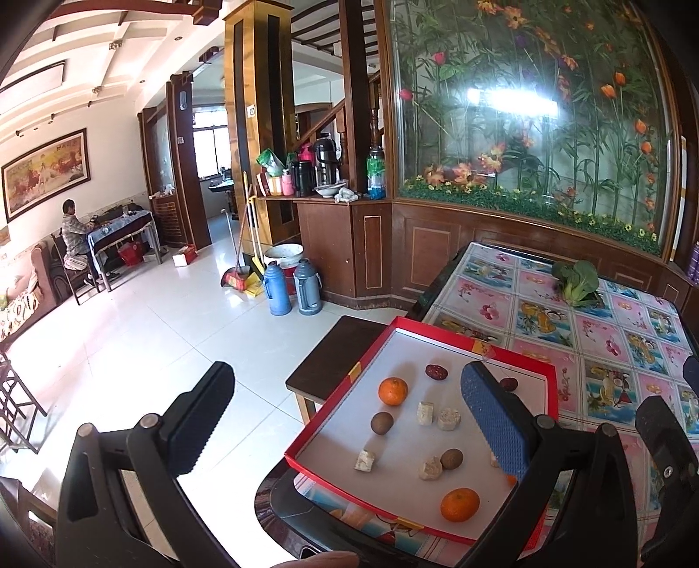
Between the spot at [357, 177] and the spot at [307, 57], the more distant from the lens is the spot at [307, 57].
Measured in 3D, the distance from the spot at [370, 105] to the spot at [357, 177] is 0.50 metres.
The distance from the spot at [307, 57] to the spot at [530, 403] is 4.83 metres.
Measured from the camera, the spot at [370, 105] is 1.40 metres away.
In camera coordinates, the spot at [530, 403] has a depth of 0.26 metres.
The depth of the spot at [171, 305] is 1.96 metres.
